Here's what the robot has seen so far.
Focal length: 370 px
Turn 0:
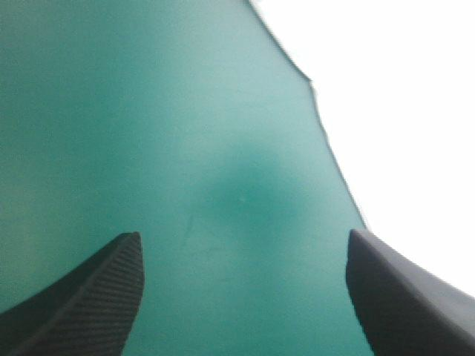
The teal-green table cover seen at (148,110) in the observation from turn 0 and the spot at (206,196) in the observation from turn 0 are 6.8 centimeters apart.
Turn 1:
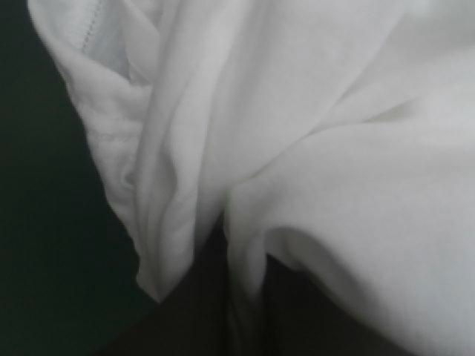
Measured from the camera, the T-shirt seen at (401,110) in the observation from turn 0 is 23.9 centimeters away.
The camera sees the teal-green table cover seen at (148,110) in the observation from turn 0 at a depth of 24.3 centimeters.
